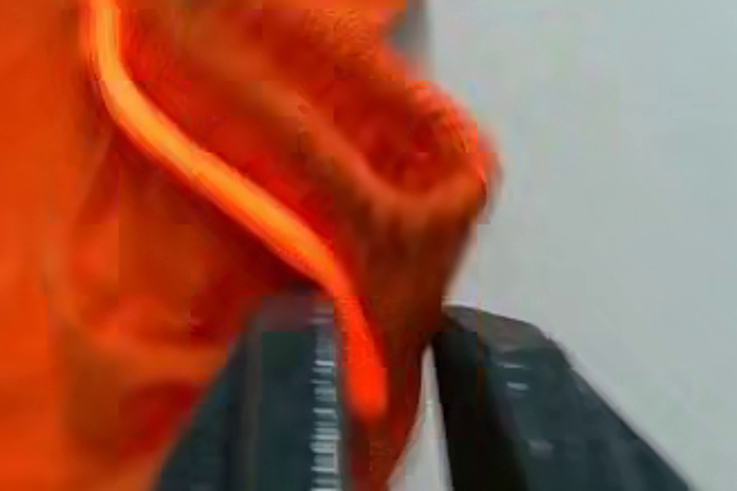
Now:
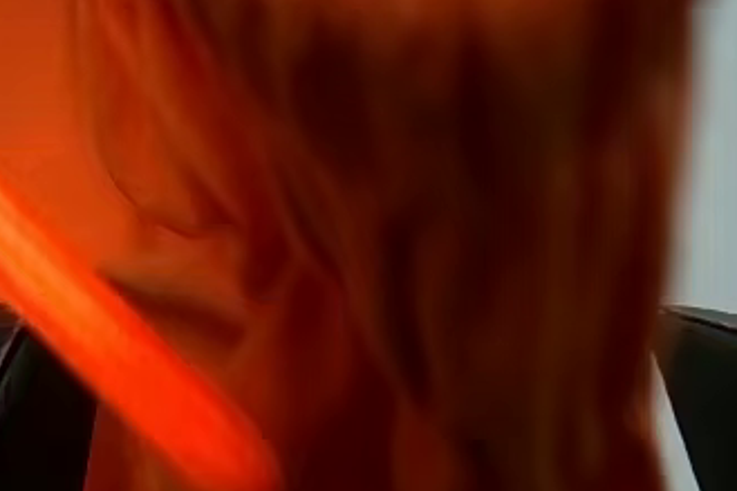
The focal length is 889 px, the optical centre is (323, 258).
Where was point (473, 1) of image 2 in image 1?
moved
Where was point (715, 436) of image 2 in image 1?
on the gripper
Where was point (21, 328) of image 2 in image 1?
on the gripper
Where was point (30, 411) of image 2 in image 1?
on the gripper
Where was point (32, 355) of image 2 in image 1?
on the gripper
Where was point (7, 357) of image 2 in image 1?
on the gripper
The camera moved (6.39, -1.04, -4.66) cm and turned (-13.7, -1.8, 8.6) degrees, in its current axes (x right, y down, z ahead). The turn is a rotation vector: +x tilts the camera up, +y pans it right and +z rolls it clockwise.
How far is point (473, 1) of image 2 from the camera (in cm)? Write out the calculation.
In image 1: it moved, so can't triangulate
Estimated depth: about 9.9 cm
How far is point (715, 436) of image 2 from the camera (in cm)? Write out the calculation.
In image 1: it moves with the camera, so can't triangulate
Estimated depth: about 8.9 cm
